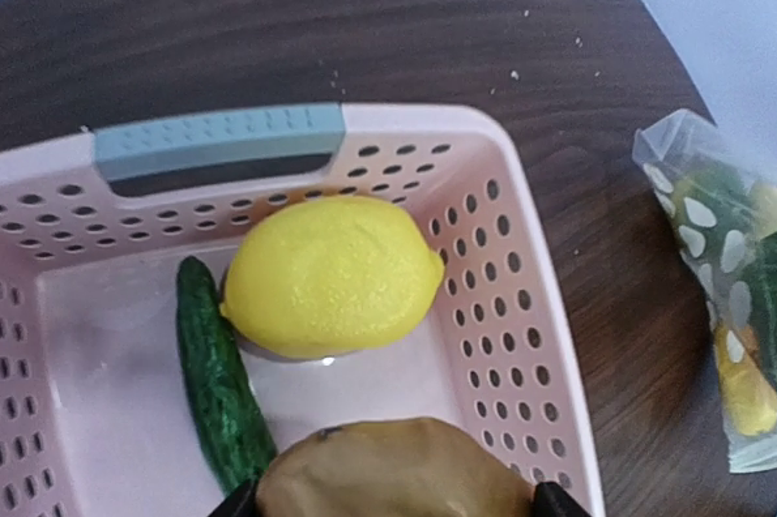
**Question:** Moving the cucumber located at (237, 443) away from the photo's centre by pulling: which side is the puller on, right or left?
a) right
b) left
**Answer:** b

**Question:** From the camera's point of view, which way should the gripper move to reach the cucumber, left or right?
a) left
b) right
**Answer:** a

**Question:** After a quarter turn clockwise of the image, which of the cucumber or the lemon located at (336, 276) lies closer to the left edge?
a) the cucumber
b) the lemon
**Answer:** a

